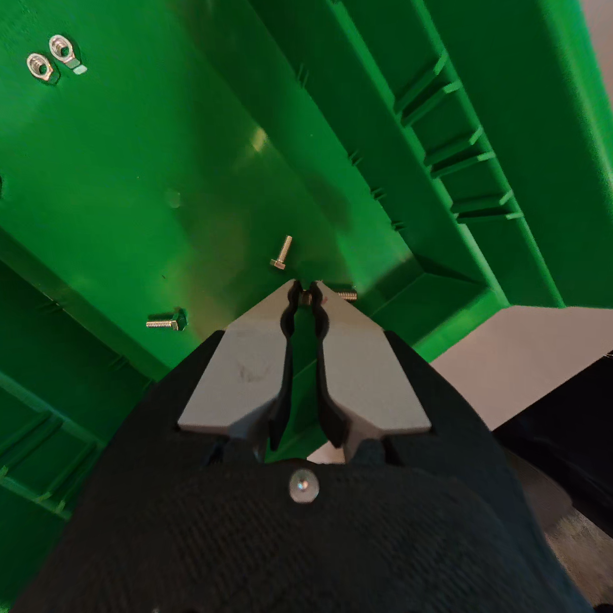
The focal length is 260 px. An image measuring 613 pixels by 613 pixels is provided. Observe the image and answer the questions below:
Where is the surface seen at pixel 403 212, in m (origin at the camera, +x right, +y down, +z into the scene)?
(0.054, -0.052, 0.142)

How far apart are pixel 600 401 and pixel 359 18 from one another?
43.3 cm

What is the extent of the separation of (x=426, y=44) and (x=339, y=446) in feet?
0.399

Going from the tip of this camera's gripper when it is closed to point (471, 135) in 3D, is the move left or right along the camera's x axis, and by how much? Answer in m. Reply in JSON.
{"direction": "right", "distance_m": 0.053}

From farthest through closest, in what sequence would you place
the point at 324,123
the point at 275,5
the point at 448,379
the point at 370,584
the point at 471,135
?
the point at 448,379
the point at 324,123
the point at 275,5
the point at 471,135
the point at 370,584

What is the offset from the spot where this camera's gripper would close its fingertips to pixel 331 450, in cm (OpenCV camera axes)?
(2.1, 12.9, 5.1)

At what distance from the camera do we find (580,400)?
31.3 cm

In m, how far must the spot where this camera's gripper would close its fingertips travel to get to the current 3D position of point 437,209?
0.076

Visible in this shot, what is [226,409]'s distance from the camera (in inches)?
2.68

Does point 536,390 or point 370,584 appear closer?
point 370,584

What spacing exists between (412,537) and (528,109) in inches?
4.01

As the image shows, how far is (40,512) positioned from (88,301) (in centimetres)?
10.1

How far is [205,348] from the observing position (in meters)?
0.087

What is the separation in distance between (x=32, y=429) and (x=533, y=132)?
20.4cm

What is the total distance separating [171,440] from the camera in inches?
2.40

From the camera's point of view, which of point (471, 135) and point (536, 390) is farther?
point (536, 390)

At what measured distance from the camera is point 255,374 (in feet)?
0.257

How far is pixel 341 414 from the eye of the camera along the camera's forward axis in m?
0.069

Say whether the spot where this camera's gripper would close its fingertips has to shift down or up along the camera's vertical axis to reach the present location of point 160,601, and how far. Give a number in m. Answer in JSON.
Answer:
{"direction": "down", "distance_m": 0.057}

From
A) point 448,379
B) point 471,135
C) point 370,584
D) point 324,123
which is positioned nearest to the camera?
point 370,584

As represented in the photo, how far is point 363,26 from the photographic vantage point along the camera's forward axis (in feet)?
0.286

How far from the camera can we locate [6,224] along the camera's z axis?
0.135 meters

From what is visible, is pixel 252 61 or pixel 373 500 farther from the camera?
pixel 252 61

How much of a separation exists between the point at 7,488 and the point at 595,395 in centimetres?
49.1

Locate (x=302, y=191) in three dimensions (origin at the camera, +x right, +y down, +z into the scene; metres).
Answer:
(-0.002, -0.067, 0.149)

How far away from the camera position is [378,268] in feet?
0.546

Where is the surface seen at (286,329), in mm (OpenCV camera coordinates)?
(-8, 9, 103)
